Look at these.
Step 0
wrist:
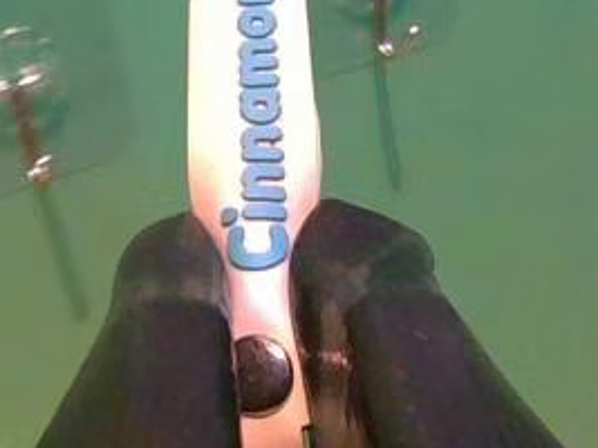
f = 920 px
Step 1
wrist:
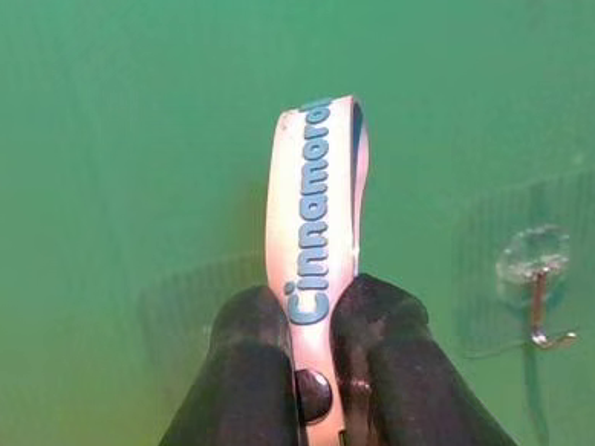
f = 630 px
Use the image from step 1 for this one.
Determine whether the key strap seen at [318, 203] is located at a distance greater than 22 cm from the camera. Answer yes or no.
no
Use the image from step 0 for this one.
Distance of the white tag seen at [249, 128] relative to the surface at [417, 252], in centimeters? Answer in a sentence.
A straight line from the surface at [417, 252] to the white tag seen at [249, 128] would be 2.6 cm long.
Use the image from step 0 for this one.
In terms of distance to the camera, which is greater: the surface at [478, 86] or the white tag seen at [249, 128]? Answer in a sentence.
Comparing how far the surface at [478, 86] and the white tag seen at [249, 128] are from the camera, the farther is the surface at [478, 86].
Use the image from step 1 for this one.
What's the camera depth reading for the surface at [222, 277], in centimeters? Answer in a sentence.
The surface at [222, 277] sits 14.9 cm from the camera.
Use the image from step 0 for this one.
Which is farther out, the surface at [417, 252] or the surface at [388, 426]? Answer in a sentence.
Measured from the camera, the farther of the surface at [417, 252] and the surface at [388, 426] is the surface at [417, 252].
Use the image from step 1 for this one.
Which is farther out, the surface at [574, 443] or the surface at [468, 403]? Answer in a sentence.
Of the surface at [574, 443] and the surface at [468, 403], the one with the larger depth is the surface at [574, 443].
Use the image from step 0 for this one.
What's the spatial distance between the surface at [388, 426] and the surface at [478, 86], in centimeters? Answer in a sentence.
The direct distance between the surface at [388, 426] and the surface at [478, 86] works out to 21.4 cm.
